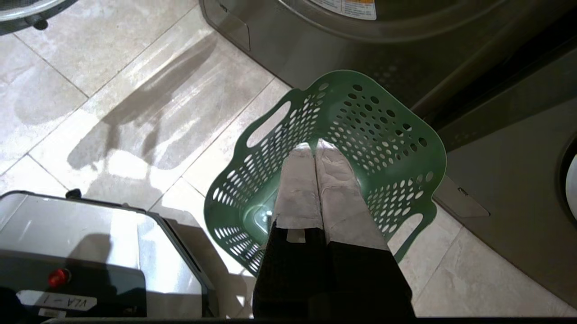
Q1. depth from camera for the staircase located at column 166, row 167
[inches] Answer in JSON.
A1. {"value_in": null}

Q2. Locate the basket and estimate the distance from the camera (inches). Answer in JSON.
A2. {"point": [387, 149], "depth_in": 23.5}

